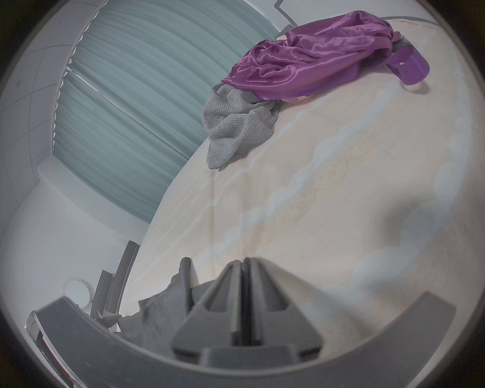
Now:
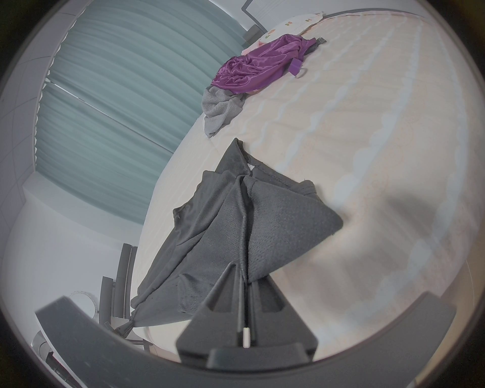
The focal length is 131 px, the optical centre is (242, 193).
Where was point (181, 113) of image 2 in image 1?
[201, 117]
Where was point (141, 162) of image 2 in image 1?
[155, 163]
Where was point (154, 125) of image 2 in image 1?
[171, 127]
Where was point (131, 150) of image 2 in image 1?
[145, 150]
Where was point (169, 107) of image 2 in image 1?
[189, 110]
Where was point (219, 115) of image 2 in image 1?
[229, 138]
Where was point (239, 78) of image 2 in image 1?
[272, 69]
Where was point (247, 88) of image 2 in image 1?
[288, 90]
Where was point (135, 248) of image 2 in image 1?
[139, 247]
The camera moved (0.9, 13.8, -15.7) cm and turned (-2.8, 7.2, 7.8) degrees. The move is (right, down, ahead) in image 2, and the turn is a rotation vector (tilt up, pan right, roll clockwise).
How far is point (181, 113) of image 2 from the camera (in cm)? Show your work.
Same point in image 1: (201, 117)
Lens distortion: too large to triangulate
Depth ~ 129.1 cm
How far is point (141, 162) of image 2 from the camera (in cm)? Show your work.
Same point in image 1: (155, 163)
Lens distortion: too large to triangulate
Depth ~ 150.0 cm
